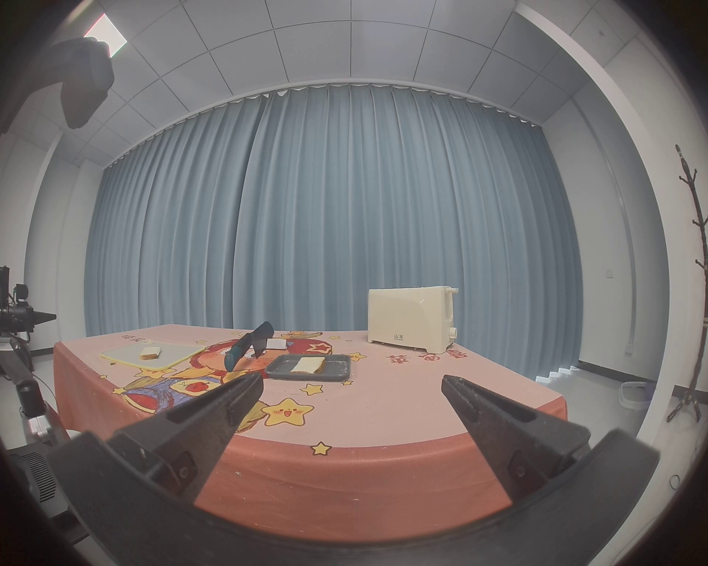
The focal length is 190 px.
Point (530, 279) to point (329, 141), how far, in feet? 6.3 ft
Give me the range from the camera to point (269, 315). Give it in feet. 4.0 ft
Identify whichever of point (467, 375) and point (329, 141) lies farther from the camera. Point (329, 141)
